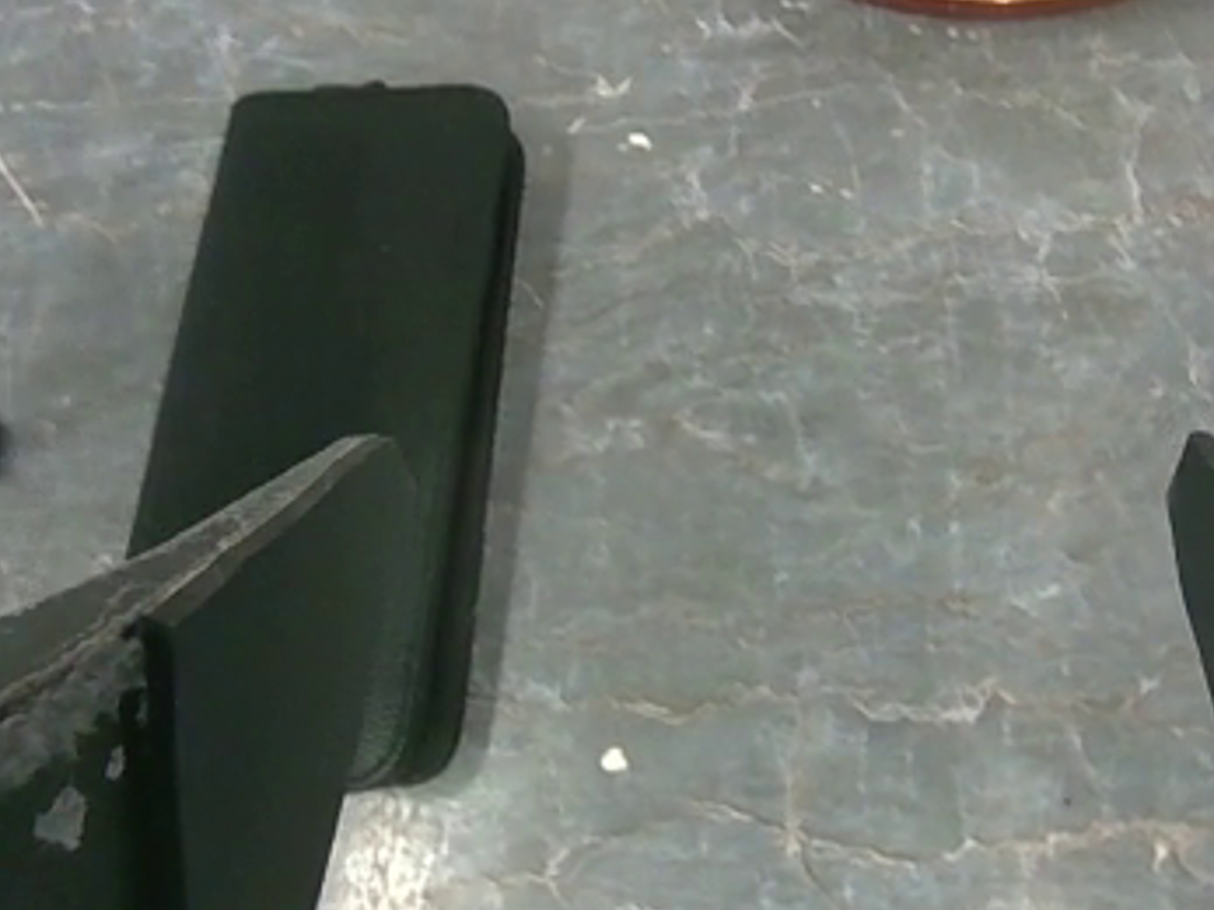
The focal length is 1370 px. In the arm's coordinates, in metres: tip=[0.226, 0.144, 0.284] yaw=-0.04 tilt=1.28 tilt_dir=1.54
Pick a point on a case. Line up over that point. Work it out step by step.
Case: pixel (341, 313)
Where the gripper would land: (857, 734)
Gap right in the image ~ -0.160 m
Gap up in the image ~ 0.129 m
Image right, in the arm's axes = (cos(yaw), sin(yaw)) = (cos(-0.04), sin(-0.04)) = (0.999, -0.040)
Image up, in the arm's axes = (-sin(yaw), cos(yaw)) = (0.040, 0.999)
Move = gap right * image right + gap up * image up = -0.160 * (0.999, -0.040) + 0.129 * (0.040, 0.999) = (-0.155, 0.135) m
New position = tip + move = (0.226, 0.144) + (-0.155, 0.135) = (0.071, 0.279) m
Length of the move = sqrt((-0.155)**2 + 0.135**2) = 0.206 m
Lined up already (within 0.02 m)? 0.206 >= 0.02, so no
